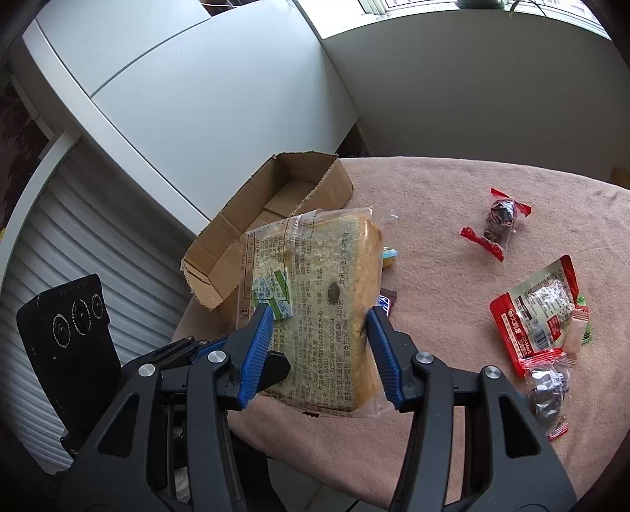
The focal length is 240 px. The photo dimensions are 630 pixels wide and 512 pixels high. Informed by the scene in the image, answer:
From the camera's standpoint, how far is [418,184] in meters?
0.29

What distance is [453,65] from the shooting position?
17.14 inches

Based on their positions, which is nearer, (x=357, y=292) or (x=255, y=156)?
(x=357, y=292)

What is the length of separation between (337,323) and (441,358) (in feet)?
0.43

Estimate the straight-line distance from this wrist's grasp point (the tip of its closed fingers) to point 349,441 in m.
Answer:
0.14

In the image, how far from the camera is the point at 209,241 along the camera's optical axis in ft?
1.25

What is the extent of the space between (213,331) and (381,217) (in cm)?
27.9

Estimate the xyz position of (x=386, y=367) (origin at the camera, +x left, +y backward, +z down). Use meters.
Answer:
(-0.025, -0.075, 0.042)

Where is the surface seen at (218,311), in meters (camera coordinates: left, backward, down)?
(0.109, -0.248, 0.070)

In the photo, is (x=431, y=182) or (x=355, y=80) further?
(x=355, y=80)

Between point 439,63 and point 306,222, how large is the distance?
67.8 centimetres

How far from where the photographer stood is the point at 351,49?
541 mm

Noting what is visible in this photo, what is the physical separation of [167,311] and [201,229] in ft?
0.86

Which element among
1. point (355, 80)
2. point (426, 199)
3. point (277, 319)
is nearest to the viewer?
point (277, 319)

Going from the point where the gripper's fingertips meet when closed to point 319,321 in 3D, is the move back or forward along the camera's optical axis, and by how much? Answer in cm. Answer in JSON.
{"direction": "back", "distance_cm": 1.8}

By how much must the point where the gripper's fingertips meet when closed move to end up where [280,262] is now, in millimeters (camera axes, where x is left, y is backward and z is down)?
(21, -5, -28)

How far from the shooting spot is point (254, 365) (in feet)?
0.27

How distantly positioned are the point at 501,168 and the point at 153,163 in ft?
1.72

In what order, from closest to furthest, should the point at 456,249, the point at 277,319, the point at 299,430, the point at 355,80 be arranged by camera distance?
the point at 277,319, the point at 299,430, the point at 456,249, the point at 355,80

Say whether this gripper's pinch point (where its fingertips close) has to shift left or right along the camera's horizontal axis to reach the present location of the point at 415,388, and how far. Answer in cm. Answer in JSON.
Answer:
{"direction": "right", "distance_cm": 2.9}

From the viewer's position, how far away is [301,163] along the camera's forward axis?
38.0 cm

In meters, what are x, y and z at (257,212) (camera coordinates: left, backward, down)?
(0.106, -0.421, -0.064)

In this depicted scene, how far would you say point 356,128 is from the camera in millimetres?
806

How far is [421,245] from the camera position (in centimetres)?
24.5

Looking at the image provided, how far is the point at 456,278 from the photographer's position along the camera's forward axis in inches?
8.10

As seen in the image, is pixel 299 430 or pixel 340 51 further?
pixel 340 51

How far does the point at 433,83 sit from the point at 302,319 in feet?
2.41
